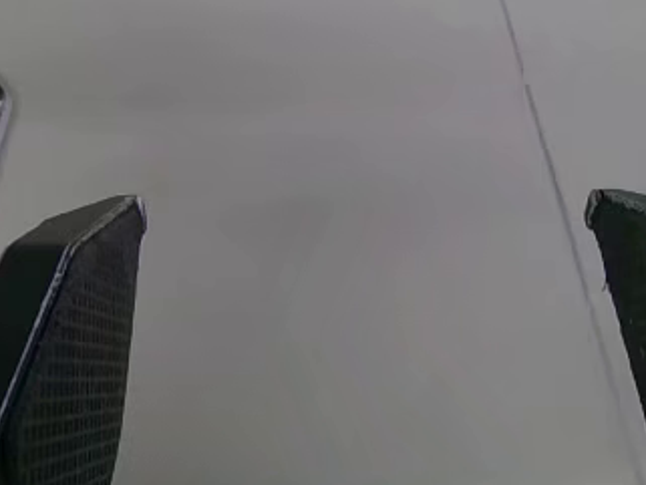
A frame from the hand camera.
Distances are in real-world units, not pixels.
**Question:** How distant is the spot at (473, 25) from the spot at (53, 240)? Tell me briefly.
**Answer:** Roughly 31 cm in a straight line.

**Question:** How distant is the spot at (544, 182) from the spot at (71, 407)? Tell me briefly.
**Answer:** ~30 cm

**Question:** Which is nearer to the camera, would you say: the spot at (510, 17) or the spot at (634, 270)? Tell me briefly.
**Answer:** Closer: the spot at (634, 270)

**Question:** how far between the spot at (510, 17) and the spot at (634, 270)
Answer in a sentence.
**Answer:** The distance is about 29 cm.

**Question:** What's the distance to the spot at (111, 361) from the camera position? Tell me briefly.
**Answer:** 8 cm.

